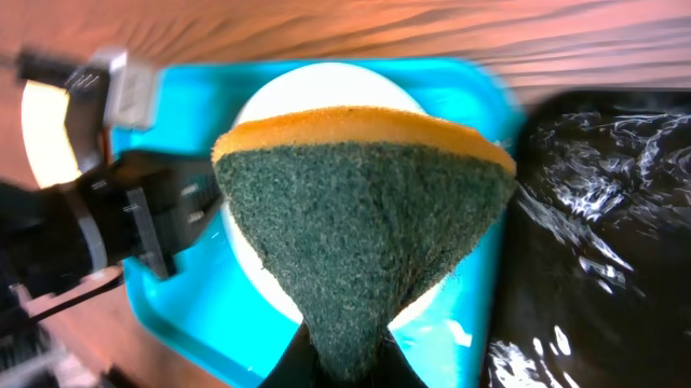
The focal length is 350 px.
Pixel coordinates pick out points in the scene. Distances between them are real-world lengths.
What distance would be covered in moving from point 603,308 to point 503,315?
0.05 meters

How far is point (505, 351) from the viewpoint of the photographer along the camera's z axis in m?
0.20

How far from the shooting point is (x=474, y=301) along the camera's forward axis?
209 millimetres

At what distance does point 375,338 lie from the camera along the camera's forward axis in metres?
0.07

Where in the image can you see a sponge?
(362, 225)

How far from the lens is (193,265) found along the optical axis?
1.189 feet

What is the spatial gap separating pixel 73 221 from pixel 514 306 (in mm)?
241

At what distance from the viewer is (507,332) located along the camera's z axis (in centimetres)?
20.2

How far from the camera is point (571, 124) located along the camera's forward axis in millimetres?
172

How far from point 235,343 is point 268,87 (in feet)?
0.81

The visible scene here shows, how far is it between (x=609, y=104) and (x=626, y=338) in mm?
117

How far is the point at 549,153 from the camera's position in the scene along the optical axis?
0.587ft

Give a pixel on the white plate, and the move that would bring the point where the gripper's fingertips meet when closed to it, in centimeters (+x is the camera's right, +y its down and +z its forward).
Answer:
(323, 87), offset (-1.3, -10.7, 14.6)

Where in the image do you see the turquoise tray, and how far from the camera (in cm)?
(194,322), 37.7 cm

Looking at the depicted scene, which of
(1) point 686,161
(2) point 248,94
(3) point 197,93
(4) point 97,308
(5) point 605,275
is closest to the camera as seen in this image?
(1) point 686,161

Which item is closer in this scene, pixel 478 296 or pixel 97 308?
pixel 478 296

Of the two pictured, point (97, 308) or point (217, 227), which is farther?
point (97, 308)

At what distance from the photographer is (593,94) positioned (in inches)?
6.57

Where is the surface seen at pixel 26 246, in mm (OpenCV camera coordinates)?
(-149, 25, 164)

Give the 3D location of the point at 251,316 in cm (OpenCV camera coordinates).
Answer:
(-8.5, 11.6, 32.7)
